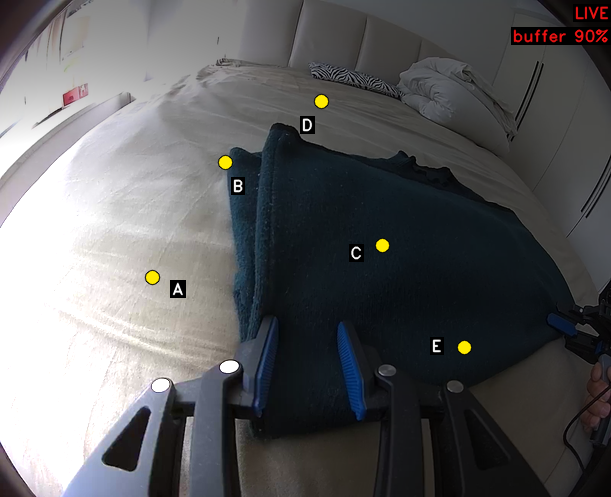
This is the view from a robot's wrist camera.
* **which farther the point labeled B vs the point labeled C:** The point labeled B
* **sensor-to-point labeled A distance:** 109 millimetres
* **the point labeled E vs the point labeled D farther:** The point labeled D
